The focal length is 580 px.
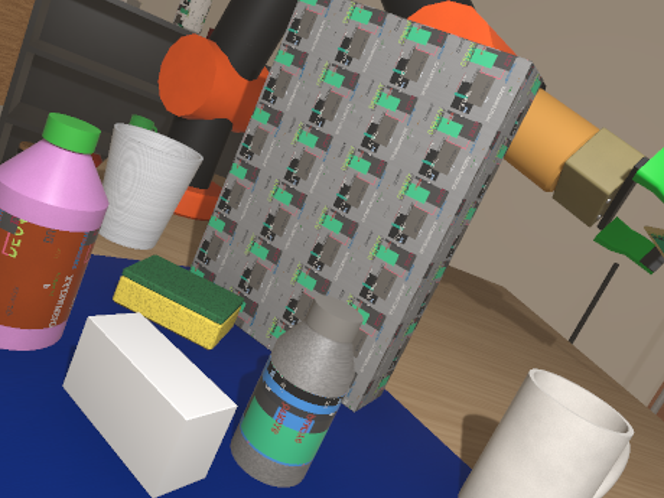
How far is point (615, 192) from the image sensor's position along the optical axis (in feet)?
1.539

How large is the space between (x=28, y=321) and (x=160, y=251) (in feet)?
0.830

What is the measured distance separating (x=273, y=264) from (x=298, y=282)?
0.027m

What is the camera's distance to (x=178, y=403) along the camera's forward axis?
27.8 centimetres

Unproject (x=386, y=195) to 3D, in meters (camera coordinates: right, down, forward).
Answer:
(0.040, -0.040, 0.434)

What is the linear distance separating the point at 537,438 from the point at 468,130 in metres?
0.202

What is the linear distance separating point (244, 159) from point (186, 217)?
10.21 inches

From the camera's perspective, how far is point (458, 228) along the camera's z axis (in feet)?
1.439

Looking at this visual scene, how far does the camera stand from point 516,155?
505 mm

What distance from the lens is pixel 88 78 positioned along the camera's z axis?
1720 mm

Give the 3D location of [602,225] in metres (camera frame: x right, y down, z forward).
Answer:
(0.241, -0.021, 0.536)

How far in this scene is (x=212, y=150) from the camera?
28.81 inches

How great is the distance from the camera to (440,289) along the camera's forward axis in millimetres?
966

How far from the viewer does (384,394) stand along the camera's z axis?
1.655 feet
